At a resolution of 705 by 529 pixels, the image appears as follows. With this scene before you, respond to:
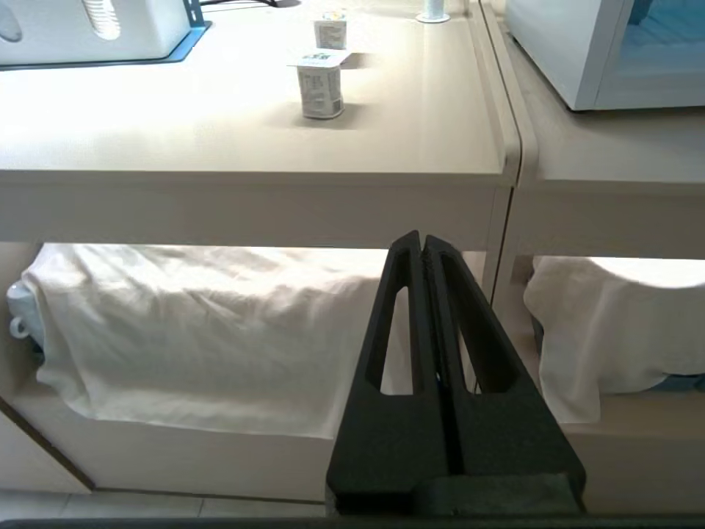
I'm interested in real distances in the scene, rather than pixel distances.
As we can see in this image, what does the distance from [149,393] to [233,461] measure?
0.733 feet

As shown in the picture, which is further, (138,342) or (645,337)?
(138,342)

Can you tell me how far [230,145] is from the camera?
516 mm

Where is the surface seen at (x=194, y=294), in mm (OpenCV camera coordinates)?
(-265, 51, 823)

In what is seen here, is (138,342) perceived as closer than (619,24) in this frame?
No

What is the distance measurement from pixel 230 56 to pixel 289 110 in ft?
0.739

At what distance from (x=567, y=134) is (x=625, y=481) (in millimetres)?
731

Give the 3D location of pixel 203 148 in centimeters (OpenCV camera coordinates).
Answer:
(-15.7, -12.2, 51.6)

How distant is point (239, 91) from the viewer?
622mm

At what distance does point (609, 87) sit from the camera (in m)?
0.481

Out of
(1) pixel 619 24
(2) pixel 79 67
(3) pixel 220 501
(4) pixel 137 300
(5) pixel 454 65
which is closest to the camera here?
(1) pixel 619 24

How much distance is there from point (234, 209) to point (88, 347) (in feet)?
1.785

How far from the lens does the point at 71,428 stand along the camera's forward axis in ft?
3.078

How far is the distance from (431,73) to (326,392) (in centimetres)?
52.6

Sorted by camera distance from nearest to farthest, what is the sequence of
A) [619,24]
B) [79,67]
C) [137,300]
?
[619,24] → [79,67] → [137,300]

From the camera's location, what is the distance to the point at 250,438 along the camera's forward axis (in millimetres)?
884

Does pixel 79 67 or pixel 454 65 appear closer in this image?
pixel 454 65

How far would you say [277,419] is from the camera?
0.829 meters

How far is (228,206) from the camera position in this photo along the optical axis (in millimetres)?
505

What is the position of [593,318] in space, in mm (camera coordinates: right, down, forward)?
(380, 85, 728)

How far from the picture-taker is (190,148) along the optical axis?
1.700 ft

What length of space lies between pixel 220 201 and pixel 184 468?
74.6 centimetres

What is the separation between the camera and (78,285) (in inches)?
33.60
